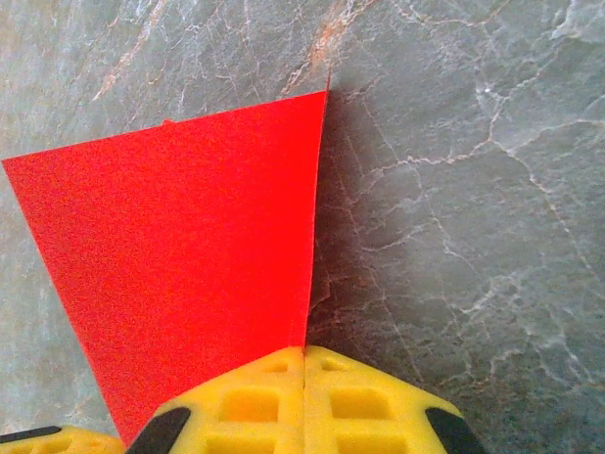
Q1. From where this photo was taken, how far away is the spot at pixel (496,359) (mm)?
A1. ~83 millimetres

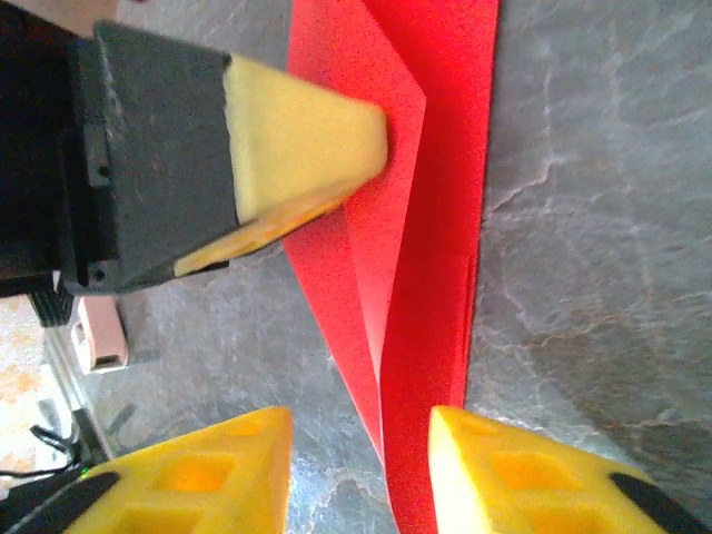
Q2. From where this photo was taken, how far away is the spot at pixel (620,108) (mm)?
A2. ~92 millimetres

